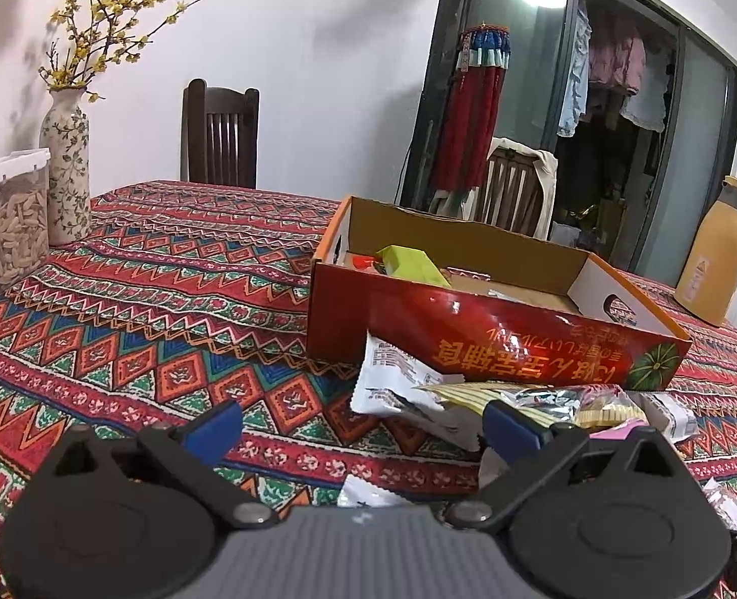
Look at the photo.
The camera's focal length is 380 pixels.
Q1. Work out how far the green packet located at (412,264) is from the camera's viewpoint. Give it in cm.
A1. roughly 31.6 cm

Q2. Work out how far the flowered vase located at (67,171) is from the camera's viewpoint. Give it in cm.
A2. roughly 31.6 cm

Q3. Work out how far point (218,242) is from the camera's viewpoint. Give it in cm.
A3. roughly 41.4 cm

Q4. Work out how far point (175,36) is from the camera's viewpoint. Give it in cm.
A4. roughly 58.0 cm

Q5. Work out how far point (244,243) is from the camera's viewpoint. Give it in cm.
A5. roughly 43.2 cm

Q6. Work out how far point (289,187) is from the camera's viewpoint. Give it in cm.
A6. roughly 182.9 cm

